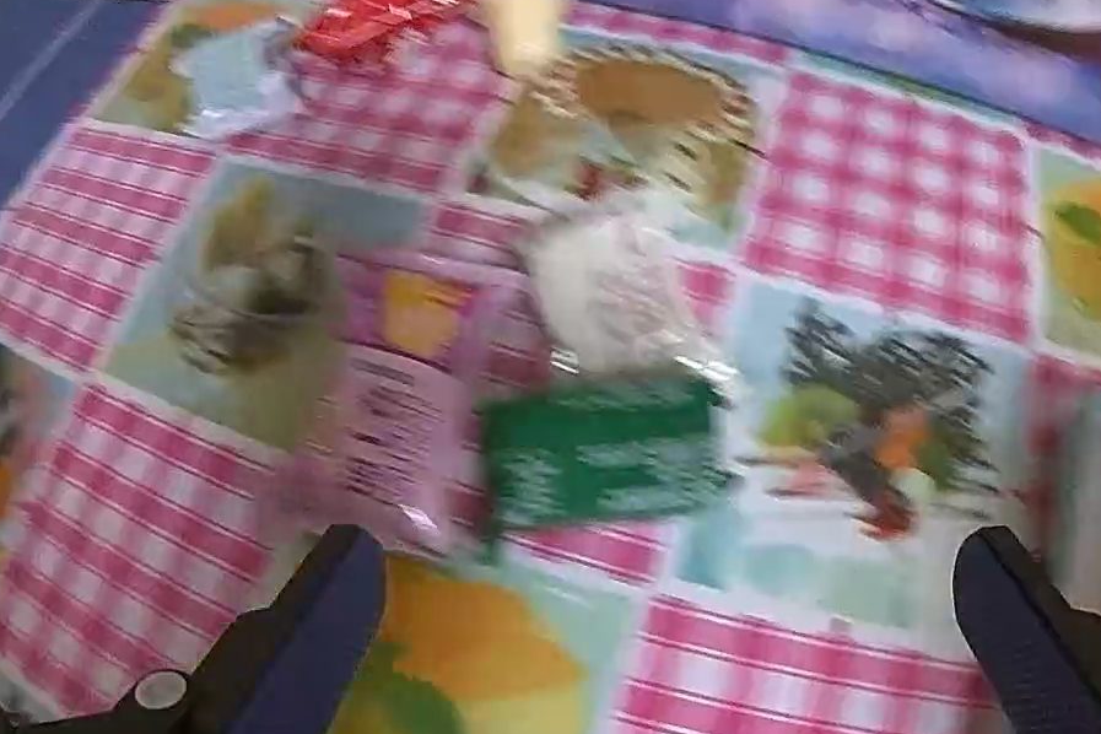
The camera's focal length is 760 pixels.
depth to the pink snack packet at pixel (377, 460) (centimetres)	20.8
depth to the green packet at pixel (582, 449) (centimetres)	22.2
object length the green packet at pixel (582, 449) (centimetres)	7.2
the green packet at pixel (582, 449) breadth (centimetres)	4.3
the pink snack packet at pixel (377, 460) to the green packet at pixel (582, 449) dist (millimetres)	61
